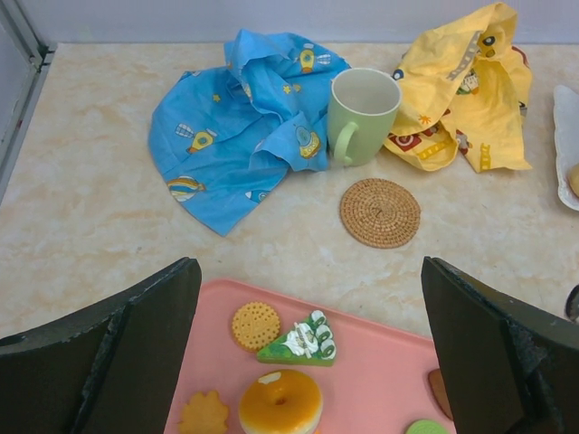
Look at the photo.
- Robot gripper fingers open to 20 cm: is the pale green mug too wide to fit between them? Return JSON.
- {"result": false}
- Moving the pale green mug horizontally to reach the blue cloth at (237, 131): right or left? Return JSON.
- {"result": "left"}
- To reach where the pale green mug sits, must the orange donut move closer to the camera or farther from the camera? Return JSON.
- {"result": "farther"}
- In image coordinates, must the green cake slice move up or down to reach the blue cloth at (237, 131)? Return JSON.
- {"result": "up"}
- With the camera as the reference point, is the blue cloth at (237, 131) closer or farther than the green cake slice? Return JSON.
- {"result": "farther"}
- Toward the orange donut, does the pale green mug need to move up or down in the image? Return JSON.
- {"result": "down"}
